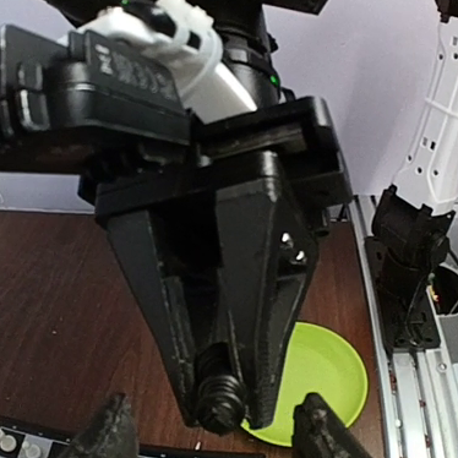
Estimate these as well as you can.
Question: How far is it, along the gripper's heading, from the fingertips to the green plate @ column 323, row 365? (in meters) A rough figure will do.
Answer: 0.24 m

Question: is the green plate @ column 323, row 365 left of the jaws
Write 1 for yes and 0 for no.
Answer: 0

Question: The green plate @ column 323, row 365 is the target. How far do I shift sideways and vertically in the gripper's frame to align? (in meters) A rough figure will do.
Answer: 0.12 m to the right, 0.25 m down

